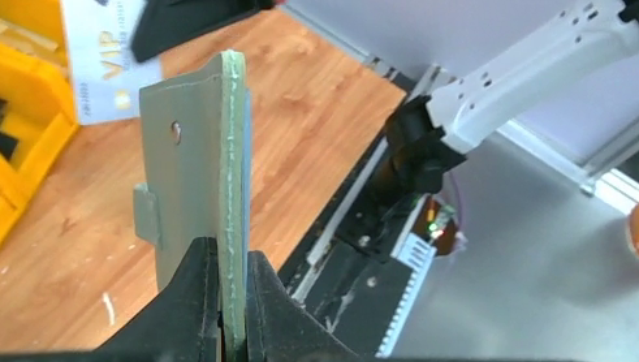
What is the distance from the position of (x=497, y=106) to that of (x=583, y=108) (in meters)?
0.363

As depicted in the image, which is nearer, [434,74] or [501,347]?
[501,347]

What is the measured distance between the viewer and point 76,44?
288mm

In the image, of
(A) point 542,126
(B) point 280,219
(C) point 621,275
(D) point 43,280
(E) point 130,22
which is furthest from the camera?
(A) point 542,126

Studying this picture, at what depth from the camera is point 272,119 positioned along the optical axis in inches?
29.31

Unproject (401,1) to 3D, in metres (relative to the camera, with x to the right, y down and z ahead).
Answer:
(0.124, -0.279, 0.904)

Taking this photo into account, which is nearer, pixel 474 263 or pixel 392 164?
pixel 392 164

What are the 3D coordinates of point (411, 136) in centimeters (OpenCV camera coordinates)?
(9.7, -4.8, 62.7)

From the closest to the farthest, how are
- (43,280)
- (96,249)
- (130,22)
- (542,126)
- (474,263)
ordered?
(130,22) < (43,280) < (96,249) < (474,263) < (542,126)

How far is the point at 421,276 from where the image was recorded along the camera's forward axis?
68.8 centimetres

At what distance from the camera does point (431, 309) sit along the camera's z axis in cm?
67.0

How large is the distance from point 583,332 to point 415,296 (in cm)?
23.2

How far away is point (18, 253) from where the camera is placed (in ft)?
1.680

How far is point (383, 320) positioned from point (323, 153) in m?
0.232

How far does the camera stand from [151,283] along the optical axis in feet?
1.807

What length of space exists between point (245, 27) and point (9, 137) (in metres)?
0.400

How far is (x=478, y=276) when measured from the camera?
0.727 metres

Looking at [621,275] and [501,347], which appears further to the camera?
[621,275]

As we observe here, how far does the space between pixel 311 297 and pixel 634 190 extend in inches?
23.80

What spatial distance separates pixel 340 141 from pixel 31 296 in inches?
17.16

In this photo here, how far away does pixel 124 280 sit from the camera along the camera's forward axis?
54.1cm

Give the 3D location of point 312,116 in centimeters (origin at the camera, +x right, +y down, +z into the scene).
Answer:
(-1.2, -8.8, 77.8)

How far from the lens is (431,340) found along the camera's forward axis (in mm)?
645
